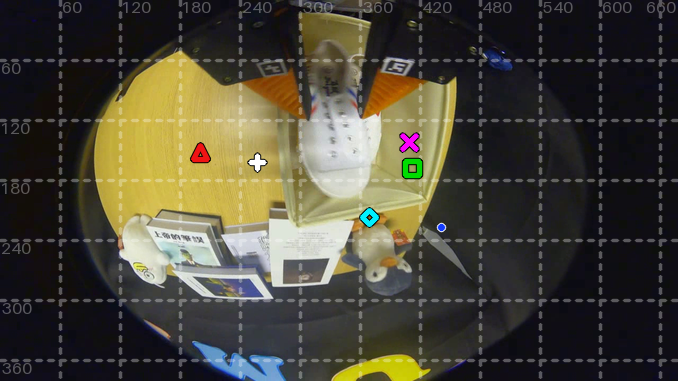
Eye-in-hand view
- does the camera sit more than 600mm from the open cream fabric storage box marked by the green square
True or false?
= False
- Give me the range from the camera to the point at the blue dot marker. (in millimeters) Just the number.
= 779
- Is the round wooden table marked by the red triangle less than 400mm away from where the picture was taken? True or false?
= True
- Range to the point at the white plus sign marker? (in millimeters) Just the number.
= 309
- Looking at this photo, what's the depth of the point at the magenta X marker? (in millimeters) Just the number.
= 254
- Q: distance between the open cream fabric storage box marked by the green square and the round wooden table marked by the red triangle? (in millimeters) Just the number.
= 384
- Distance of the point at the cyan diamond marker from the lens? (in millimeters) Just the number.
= 444
